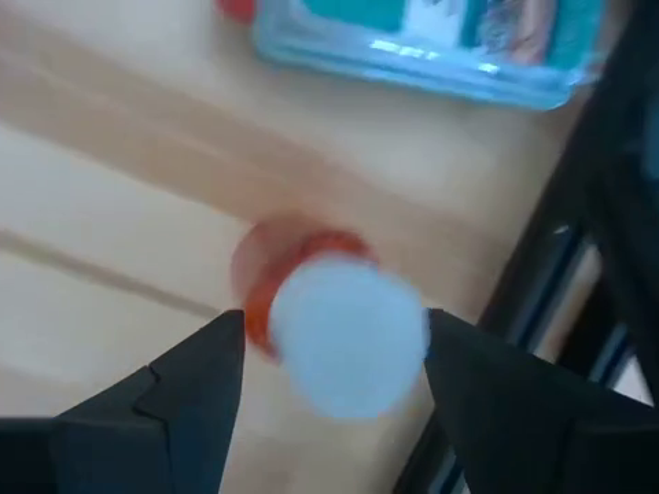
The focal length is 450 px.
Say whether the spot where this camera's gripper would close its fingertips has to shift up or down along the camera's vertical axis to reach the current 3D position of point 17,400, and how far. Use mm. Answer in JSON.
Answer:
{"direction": "down", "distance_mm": 44}

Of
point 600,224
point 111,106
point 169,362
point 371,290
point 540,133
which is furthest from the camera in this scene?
point 540,133

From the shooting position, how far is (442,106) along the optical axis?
0.20 m

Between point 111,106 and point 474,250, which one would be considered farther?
point 474,250

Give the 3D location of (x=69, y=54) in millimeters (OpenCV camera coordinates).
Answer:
(-93, -69, 150)

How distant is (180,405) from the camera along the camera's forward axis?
6.0cm

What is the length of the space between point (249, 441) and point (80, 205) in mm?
131

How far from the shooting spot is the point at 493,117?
208 millimetres

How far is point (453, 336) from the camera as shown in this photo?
90mm

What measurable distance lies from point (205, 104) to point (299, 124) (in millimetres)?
38

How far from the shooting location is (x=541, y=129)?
0.712 feet

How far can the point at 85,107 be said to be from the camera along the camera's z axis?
0.15 meters

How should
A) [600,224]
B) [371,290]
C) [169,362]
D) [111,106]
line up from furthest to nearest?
[600,224]
[111,106]
[371,290]
[169,362]

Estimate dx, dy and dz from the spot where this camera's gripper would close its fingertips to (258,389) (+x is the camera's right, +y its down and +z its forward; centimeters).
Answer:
(-3.4, 4.6, 9.3)

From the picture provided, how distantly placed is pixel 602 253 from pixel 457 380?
0.426 ft

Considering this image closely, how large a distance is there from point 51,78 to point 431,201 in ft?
0.53

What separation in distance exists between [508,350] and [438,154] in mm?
136

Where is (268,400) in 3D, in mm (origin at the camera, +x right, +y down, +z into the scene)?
(-29, 72, 205)

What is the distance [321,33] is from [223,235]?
8.7cm

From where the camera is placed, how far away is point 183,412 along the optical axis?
0.06 metres

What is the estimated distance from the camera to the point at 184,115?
0.547 ft

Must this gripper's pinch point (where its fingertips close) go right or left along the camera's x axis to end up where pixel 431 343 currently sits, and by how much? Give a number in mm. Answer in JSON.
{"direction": "right", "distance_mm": 21}

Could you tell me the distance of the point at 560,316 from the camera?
0.760 feet

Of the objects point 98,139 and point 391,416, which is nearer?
point 98,139

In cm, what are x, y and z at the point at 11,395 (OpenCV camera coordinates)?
(-13.0, 6.1, 16.9)

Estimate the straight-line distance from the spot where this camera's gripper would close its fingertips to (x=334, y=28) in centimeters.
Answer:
8.6

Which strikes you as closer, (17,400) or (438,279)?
(17,400)
